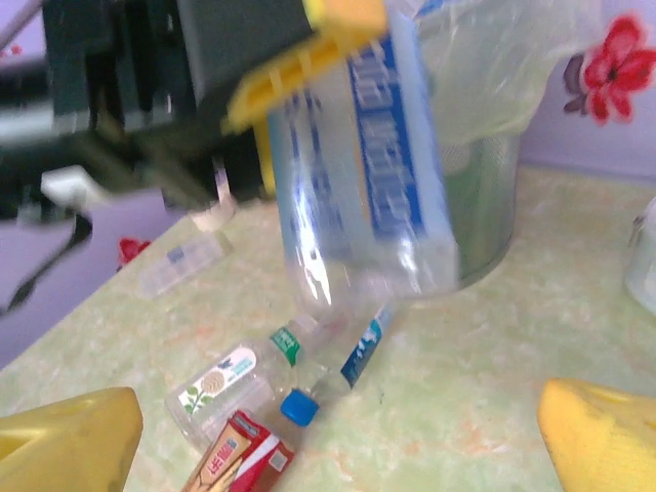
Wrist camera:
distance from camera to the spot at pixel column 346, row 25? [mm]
The depth is 117 millimetres.
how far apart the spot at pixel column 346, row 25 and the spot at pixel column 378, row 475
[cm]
They're about 33.5 centimetres apart.
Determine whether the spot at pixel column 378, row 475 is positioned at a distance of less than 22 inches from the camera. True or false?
True
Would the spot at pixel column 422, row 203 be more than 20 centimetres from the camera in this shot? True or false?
False
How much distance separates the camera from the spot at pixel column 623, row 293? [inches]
Maybe 14.7 inches.
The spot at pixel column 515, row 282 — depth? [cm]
That's 41.7 centimetres.
